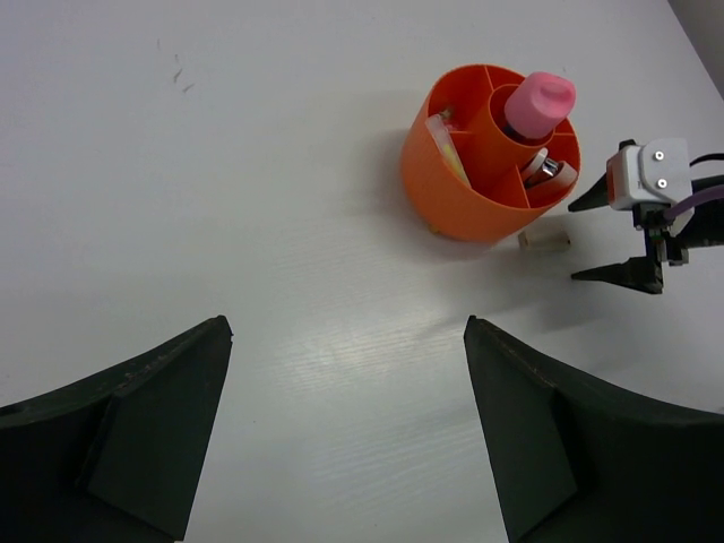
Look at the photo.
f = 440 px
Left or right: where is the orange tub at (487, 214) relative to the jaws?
Right, I think.
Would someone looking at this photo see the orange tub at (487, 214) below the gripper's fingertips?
No.
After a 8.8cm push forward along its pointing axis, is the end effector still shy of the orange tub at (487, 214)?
Yes.
